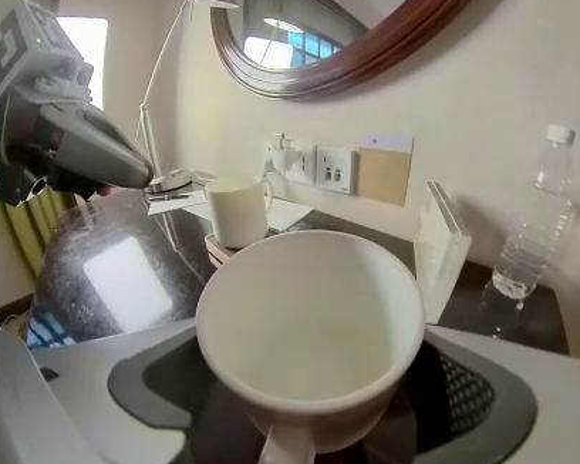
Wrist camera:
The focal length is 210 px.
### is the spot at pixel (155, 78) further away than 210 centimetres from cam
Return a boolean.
False

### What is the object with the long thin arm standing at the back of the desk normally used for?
Lighting the desk

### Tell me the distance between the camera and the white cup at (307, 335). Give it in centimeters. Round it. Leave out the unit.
11

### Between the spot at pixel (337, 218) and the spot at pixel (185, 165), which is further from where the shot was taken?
spot at pixel (185, 165)

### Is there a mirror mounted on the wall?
Yes, there is.

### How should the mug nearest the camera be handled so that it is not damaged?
Grip it gently and avoid dropping it.

